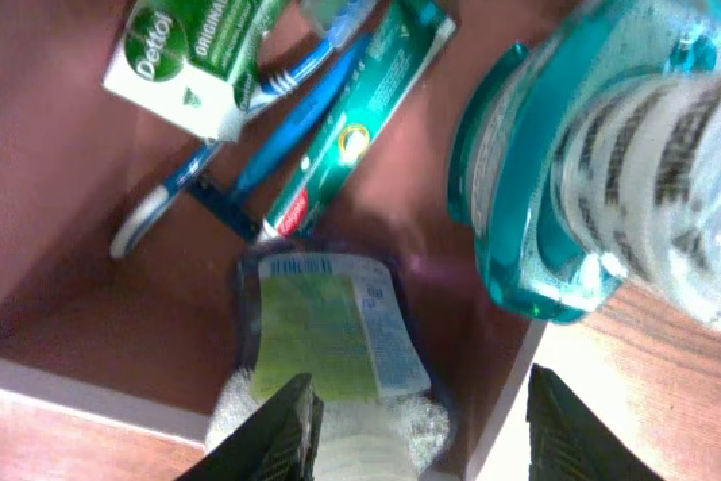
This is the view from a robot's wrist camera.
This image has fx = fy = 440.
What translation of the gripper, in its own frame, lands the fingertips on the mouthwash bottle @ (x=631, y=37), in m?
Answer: Shift 0.044 metres right, 0.071 metres up and 0.020 metres forward.
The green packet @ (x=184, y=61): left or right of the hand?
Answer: Left, I think.
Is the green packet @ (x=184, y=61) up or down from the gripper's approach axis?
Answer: In gripper coordinates, the vertical direction toward the green packet @ (x=184, y=61) is up.
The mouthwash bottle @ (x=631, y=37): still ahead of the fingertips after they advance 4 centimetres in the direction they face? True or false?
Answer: False
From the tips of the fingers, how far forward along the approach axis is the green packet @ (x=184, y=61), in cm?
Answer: Looks like 11.3 centimetres.
